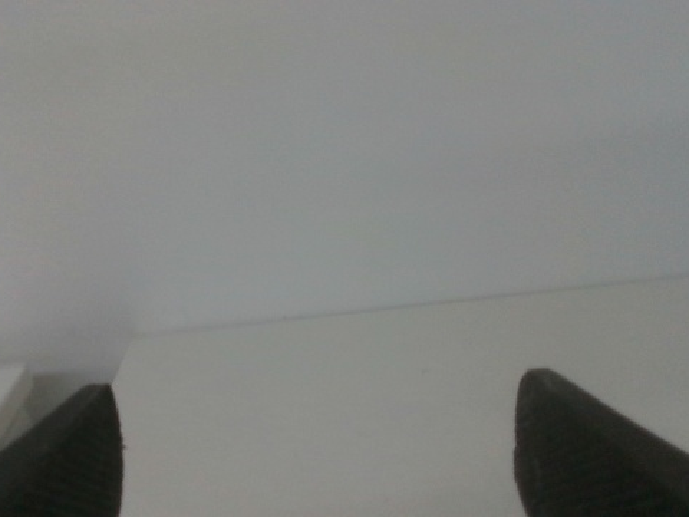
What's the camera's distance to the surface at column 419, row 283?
0.695 m
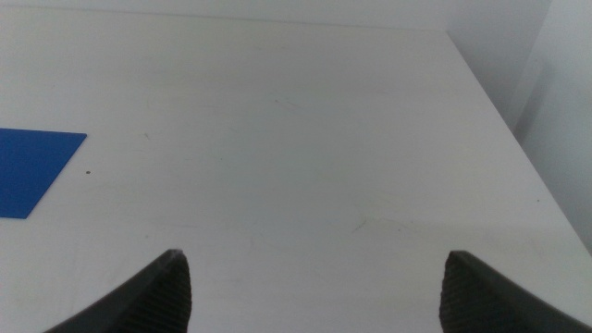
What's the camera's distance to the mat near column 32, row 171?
0.335 m
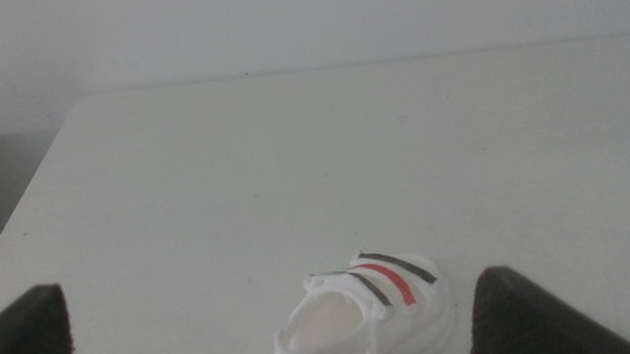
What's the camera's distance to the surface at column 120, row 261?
0.417 m
